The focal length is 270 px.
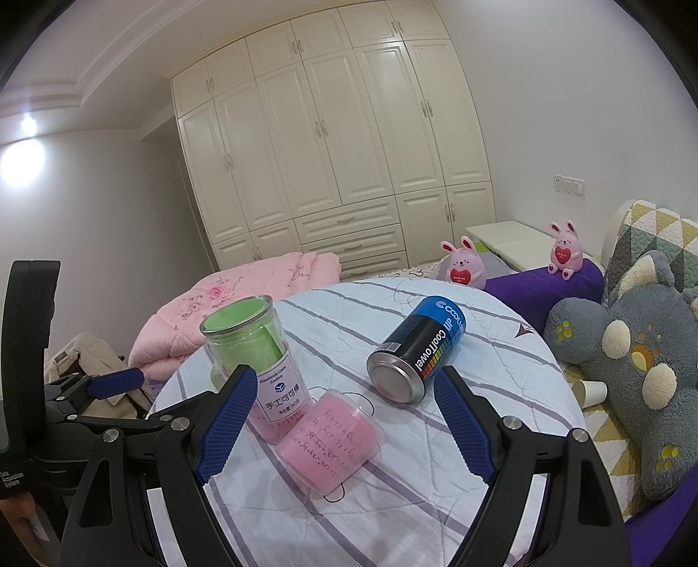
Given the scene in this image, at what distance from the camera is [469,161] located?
67.08 inches

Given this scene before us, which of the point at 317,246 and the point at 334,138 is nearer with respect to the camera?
the point at 334,138

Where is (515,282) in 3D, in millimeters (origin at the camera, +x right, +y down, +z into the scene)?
(472, -46, 635)

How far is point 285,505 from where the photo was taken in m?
0.167

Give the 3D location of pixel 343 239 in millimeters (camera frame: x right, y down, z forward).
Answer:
(-7, -468, 2074)

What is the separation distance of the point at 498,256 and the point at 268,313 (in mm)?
1281

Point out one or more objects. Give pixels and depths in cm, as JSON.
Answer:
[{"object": "wardrobe", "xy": [332, 144], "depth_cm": 175.7}, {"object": "round striped table", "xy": [502, 371], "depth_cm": 23.8}]

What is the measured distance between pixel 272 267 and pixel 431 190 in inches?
50.96

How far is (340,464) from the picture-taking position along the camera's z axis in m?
0.165

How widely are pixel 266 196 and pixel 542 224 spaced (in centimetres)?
196.3

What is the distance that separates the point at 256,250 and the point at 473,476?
224.3cm

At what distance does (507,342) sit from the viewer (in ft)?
0.892

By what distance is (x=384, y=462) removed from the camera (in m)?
0.190

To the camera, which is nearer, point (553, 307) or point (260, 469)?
point (260, 469)

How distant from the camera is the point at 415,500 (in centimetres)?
15.0

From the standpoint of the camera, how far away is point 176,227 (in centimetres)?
283.8

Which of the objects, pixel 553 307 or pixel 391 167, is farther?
pixel 391 167

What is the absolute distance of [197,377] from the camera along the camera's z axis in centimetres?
37.0
